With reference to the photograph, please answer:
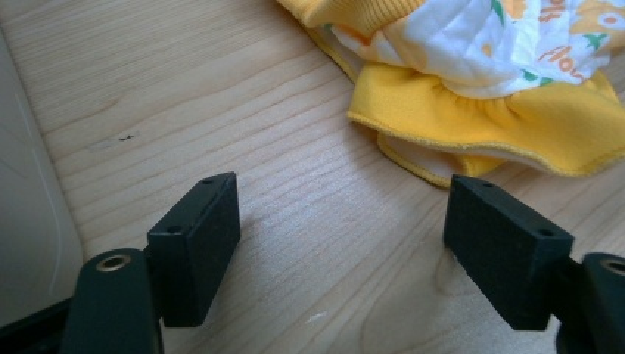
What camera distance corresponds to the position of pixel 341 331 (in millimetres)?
92

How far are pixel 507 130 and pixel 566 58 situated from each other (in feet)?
0.137

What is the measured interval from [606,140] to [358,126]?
0.075 m

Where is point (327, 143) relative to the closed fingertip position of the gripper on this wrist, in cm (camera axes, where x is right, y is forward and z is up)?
(-0.4, 1.0, 1.9)

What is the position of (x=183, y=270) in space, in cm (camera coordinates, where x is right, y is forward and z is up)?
(-2.5, 6.3, -1.9)

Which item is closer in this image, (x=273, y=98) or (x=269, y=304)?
(x=269, y=304)

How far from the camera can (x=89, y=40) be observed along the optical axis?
0.489ft

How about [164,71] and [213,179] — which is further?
[164,71]

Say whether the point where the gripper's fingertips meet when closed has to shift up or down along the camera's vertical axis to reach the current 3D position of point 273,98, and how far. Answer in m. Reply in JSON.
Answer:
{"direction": "up", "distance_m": 0.039}

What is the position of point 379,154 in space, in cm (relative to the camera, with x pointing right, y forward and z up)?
(2.6, 12.1, 0.8)

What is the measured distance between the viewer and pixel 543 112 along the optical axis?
0.100m

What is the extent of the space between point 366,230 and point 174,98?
95 mm

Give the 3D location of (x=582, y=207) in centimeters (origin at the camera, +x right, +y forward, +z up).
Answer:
(9.7, 11.2, -1.1)

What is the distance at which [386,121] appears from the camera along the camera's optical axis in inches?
4.20

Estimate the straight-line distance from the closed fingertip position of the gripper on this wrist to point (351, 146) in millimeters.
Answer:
21

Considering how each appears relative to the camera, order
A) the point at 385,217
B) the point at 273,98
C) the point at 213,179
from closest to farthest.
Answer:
the point at 213,179
the point at 385,217
the point at 273,98

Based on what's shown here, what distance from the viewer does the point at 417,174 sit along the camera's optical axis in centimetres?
11.6

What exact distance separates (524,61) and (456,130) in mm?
43

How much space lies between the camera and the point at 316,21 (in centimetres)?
12.4

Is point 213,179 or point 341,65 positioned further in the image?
point 341,65

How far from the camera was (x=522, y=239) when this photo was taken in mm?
63

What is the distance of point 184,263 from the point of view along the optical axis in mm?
63

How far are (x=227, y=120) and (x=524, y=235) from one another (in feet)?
0.345

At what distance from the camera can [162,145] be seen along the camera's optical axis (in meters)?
0.121

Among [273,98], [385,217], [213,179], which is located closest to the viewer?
[213,179]

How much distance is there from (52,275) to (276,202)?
2.55 inches

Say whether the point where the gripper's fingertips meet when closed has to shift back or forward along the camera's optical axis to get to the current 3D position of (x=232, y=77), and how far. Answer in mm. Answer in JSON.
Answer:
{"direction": "forward", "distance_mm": 27}
